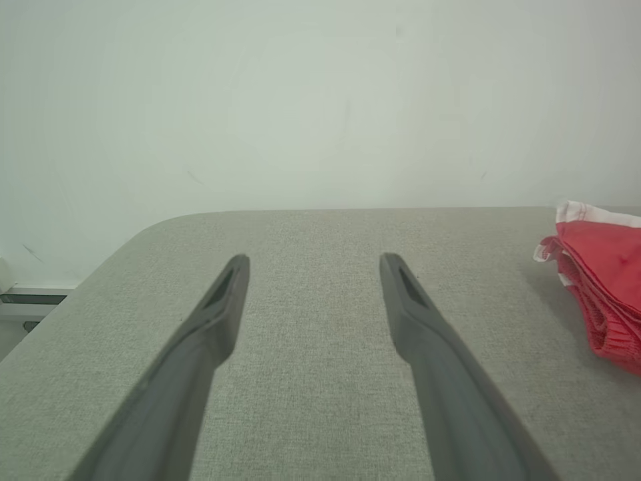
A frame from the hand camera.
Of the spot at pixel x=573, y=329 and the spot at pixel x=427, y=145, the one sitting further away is the spot at pixel x=427, y=145.
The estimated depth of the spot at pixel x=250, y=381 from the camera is 24.7 cm.
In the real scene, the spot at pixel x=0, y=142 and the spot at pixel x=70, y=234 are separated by 23.8 cm, point to point.
